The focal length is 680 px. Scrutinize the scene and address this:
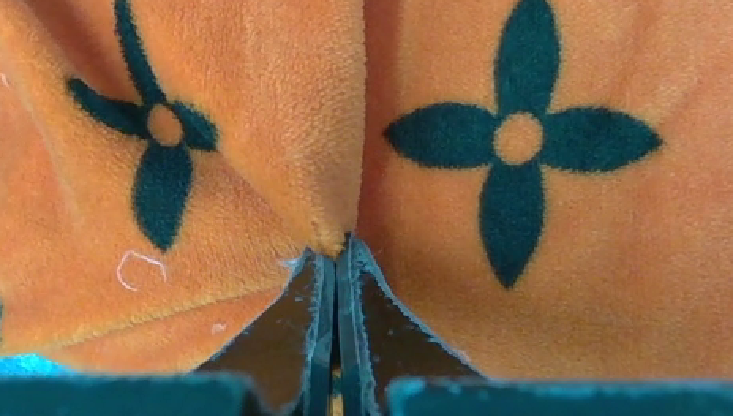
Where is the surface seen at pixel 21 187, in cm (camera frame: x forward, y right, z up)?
(17.6, -9.1, 0.5)

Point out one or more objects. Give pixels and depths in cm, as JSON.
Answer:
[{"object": "pillowcase", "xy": [661, 32], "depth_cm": 15.8}]

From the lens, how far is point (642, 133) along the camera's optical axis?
160mm

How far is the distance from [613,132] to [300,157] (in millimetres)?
74

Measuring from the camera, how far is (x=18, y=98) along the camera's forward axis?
0.569 ft

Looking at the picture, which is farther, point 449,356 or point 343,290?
point 343,290

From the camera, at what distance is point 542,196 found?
167 mm

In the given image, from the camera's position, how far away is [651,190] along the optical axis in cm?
16.0

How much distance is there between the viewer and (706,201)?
155 mm

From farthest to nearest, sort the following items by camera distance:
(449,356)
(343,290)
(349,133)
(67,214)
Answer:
(67,214) > (349,133) > (343,290) > (449,356)

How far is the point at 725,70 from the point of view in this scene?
0.506ft

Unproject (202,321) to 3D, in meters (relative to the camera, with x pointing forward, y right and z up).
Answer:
(0.172, -0.041, -0.028)

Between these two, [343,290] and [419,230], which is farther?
[419,230]

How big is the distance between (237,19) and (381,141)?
1.88 inches

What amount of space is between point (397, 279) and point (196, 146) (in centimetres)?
6.0

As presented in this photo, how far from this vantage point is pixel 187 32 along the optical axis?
15.7 cm

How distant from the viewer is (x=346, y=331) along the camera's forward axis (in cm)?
9.6

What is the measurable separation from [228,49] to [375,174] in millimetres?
49
